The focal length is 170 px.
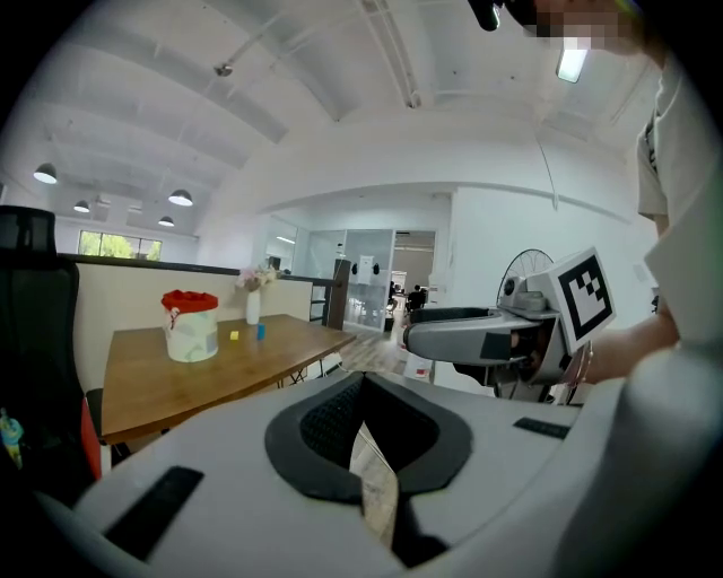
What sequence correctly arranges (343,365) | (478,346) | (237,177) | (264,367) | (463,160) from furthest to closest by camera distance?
1. (237,177)
2. (343,365)
3. (463,160)
4. (264,367)
5. (478,346)

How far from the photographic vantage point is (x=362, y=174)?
6.035ft

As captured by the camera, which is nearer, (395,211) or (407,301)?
(395,211)

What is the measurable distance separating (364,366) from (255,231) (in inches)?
128.82

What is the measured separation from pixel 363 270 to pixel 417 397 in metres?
3.860

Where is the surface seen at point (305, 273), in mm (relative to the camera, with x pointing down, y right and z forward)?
(-401, -1547, 4522)

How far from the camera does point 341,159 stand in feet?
6.458

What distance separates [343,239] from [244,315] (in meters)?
3.491

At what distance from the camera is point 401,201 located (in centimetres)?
339.5

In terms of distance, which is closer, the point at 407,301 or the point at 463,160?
the point at 463,160

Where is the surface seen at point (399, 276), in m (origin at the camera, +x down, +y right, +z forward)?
(-0.303, 0.916, 4.111)

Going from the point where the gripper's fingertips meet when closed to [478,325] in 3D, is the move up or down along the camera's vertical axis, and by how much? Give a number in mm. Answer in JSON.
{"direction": "up", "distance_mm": 27}

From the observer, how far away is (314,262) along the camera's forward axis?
441.1 cm

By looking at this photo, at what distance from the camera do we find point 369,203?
3.612m

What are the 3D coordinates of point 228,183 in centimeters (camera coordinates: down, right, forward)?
(-269.0, -340.5, 328.0)

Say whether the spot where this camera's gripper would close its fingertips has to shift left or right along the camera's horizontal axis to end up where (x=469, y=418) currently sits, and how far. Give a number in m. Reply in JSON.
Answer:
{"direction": "right", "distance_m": 0.033}

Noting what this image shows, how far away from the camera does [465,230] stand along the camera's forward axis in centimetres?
138.7

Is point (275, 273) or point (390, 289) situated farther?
point (390, 289)

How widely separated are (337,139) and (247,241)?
2.525m

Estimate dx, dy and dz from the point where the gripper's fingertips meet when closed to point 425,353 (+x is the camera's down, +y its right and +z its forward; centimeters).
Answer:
(-0.6, 3.8, 0.5)

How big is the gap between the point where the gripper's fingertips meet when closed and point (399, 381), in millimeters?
24

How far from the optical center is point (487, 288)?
4.273 ft

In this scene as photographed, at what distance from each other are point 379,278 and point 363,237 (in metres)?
1.053

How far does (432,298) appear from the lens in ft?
8.239

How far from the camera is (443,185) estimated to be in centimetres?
152.1

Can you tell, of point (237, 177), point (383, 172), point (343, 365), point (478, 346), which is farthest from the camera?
point (237, 177)

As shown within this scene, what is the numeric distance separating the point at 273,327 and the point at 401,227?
328.2 centimetres
